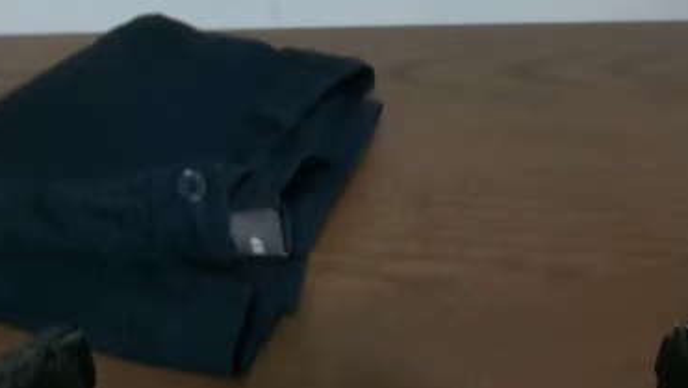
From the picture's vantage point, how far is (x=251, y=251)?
32.4cm

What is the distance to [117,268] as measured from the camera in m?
0.317

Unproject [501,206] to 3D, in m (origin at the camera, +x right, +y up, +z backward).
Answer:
(0.102, -0.008, -0.386)

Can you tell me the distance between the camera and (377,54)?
55.9cm

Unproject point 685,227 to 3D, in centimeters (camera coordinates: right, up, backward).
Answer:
(21.3, -2.1, -36.5)

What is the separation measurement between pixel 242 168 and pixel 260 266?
0.181 ft

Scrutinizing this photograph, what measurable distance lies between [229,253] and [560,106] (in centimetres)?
30.3

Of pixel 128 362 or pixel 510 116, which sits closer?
pixel 128 362

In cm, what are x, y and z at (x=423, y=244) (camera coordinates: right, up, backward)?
(4.8, -2.9, -36.3)

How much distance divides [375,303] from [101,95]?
0.807ft

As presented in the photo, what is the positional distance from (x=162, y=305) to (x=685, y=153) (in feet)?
1.206

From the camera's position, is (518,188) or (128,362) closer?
(128,362)

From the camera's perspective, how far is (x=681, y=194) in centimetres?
38.9

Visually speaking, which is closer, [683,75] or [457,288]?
[457,288]

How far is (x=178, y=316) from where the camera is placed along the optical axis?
0.970 ft

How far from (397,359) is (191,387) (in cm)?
9.8

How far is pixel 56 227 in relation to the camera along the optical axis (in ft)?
1.061

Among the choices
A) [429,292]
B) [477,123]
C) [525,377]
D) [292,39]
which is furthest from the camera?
[292,39]

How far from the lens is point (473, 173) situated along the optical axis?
41.4 cm

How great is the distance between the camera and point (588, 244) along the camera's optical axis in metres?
0.357

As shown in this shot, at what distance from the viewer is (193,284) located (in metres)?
0.308

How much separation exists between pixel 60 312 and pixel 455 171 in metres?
0.253

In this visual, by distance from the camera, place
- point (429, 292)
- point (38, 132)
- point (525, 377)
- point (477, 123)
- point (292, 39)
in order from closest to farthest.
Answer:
point (525, 377) < point (429, 292) < point (38, 132) < point (477, 123) < point (292, 39)
